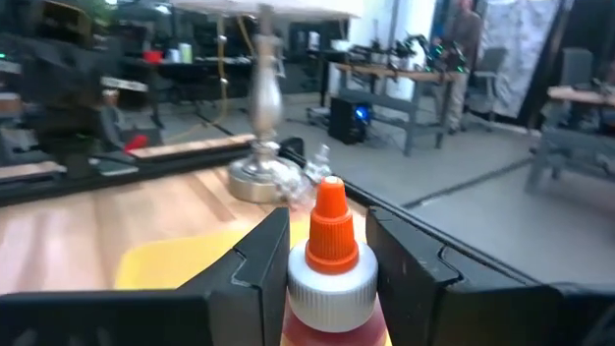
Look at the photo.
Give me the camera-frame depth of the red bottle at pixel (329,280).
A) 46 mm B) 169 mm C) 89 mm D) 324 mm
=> C
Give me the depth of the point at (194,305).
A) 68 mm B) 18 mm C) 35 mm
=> C
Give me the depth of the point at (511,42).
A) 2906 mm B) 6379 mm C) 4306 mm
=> C
